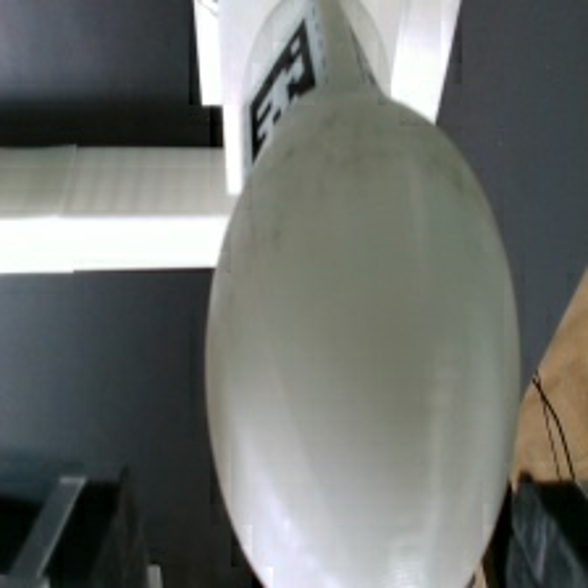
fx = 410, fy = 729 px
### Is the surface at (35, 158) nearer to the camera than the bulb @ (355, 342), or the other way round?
the bulb @ (355, 342)

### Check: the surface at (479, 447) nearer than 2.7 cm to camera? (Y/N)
N

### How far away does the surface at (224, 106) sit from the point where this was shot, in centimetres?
It's roughly 13.7 cm from the lens.

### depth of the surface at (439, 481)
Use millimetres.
61 mm from the camera.

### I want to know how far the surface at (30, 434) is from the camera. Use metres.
Approximately 0.310 m.

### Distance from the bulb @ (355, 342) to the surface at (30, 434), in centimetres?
Approximately 32.9 cm.

